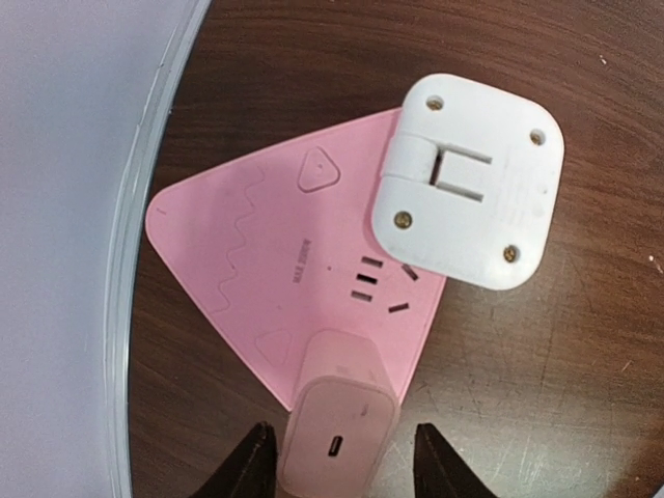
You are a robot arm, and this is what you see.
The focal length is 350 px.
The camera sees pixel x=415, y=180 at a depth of 10.5 cm.
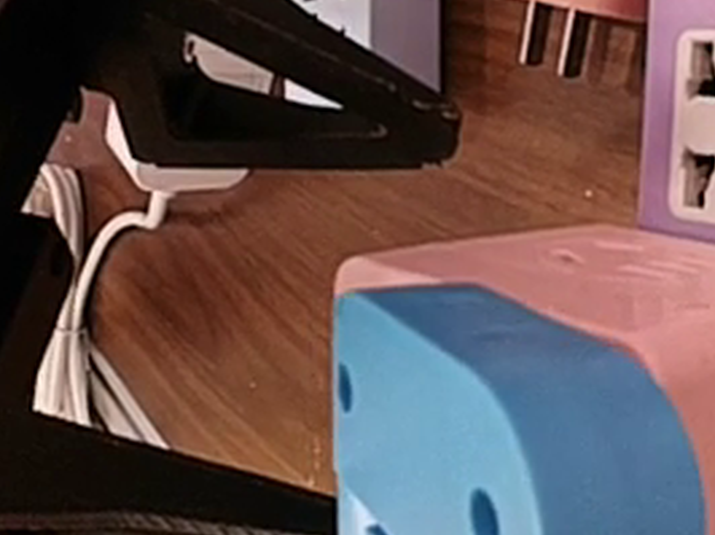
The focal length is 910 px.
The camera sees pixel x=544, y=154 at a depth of 22.1 cm.
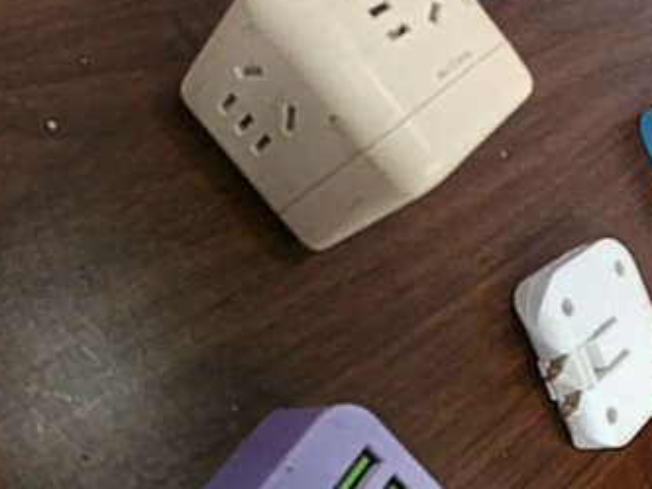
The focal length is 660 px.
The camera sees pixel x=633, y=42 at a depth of 30.4 cm.
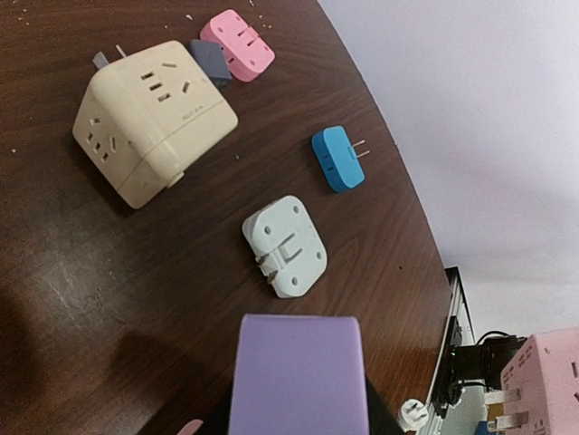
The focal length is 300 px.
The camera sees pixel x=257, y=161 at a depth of 23.0 cm.
